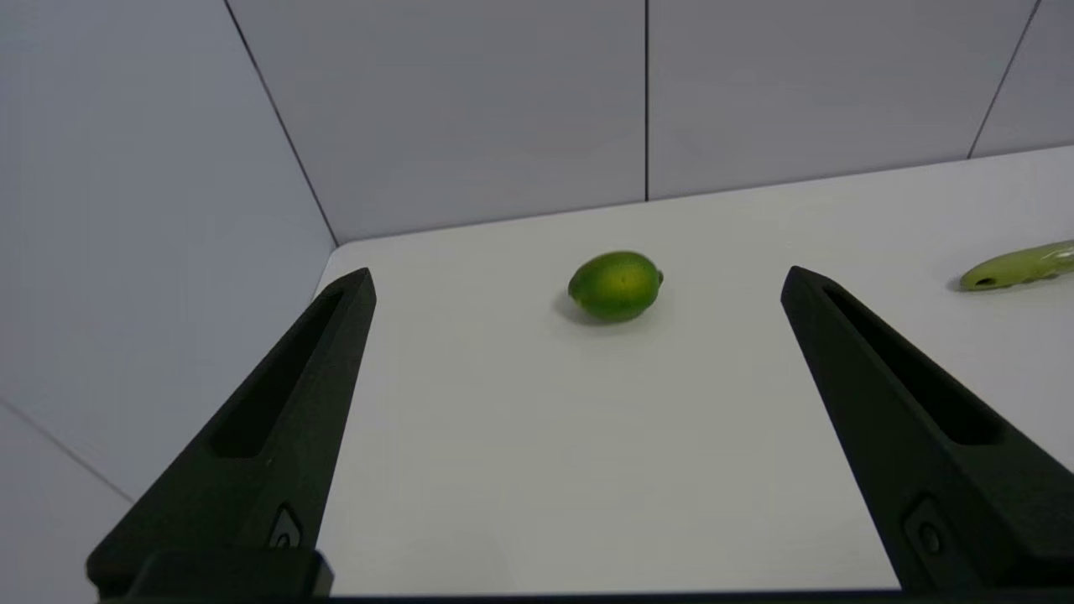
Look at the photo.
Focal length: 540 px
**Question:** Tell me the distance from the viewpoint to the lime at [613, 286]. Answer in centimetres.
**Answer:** 49.6

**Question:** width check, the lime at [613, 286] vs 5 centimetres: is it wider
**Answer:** Yes.

